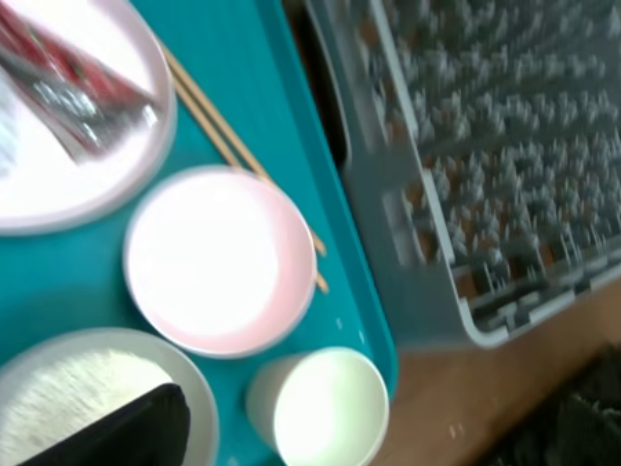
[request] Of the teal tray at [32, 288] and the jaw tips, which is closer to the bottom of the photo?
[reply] The jaw tips
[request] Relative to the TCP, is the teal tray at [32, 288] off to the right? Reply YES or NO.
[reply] NO
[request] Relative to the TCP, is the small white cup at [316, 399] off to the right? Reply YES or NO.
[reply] NO
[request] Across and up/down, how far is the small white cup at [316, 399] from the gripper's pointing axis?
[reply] Left: 4.2 cm, then down: 16.6 cm
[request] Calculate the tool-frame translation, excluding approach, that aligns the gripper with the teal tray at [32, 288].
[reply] Left: 20.6 cm, then down: 6.7 cm
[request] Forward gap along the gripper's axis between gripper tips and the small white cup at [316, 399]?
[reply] Approximately 17.1 cm
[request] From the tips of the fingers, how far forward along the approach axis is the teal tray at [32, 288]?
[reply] Approximately 15.8 cm
